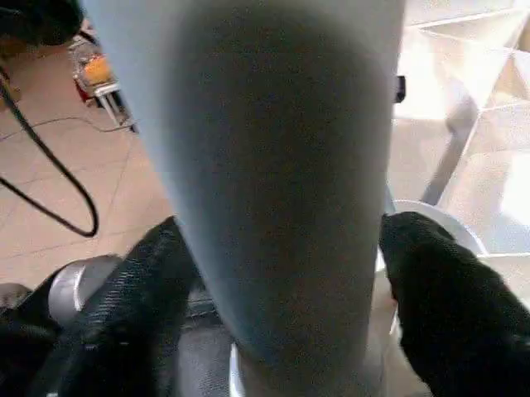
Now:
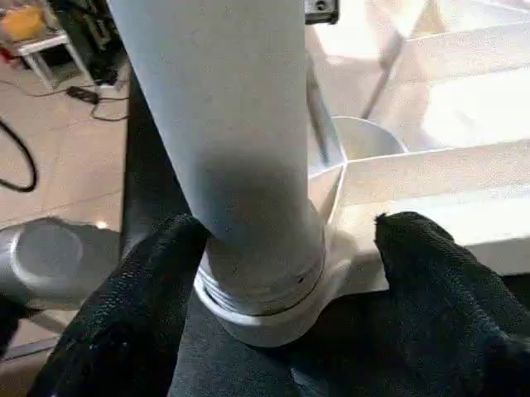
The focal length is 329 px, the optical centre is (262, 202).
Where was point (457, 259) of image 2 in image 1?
on the gripper
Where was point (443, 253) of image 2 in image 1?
on the gripper
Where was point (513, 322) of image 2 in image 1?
on the gripper
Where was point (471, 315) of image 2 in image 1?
on the gripper
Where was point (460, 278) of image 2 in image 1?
on the gripper
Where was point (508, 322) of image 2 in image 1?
on the gripper
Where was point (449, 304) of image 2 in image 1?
on the gripper
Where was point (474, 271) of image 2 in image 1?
on the gripper
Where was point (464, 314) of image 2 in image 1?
on the gripper
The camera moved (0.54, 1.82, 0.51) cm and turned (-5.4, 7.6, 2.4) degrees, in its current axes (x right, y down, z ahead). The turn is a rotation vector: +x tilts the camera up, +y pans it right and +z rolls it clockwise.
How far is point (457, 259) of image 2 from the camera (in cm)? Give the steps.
Same point in image 1: it moves with the camera, so can't triangulate
Depth ≈ 7.7 cm
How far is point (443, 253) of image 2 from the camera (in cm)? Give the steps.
Same point in image 1: it moves with the camera, so can't triangulate
Depth ≈ 7.9 cm
